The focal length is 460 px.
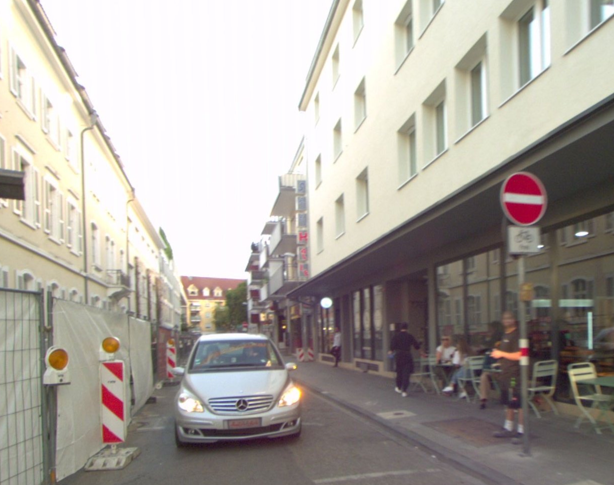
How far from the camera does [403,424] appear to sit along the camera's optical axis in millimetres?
7323

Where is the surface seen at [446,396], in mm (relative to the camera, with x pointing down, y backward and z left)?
(3147, -8810, -2924)

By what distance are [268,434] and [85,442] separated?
216cm

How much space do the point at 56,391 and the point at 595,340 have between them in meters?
12.4

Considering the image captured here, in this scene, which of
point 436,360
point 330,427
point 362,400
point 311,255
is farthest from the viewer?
point 311,255

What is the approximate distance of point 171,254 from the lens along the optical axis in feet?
248

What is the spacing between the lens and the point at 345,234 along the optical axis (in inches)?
738

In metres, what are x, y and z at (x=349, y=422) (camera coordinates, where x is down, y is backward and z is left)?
(3.42, -8.19, -0.84)

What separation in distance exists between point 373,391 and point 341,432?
4.58 metres

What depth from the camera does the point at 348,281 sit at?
16747mm

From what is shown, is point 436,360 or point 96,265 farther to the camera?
point 96,265

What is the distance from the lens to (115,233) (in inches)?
1287

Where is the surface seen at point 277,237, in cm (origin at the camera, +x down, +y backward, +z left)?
(-18, -2940, 167)

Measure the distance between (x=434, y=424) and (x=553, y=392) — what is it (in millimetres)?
1951

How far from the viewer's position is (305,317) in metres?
27.6

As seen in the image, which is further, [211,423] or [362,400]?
[362,400]

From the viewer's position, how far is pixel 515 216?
16.3 ft

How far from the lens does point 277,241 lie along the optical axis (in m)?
29.1

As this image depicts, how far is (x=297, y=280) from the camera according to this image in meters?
31.6

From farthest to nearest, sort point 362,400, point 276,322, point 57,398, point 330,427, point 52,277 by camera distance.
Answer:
point 276,322 → point 52,277 → point 362,400 → point 330,427 → point 57,398

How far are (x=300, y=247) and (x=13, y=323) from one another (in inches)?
1012

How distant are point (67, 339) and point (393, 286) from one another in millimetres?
10845
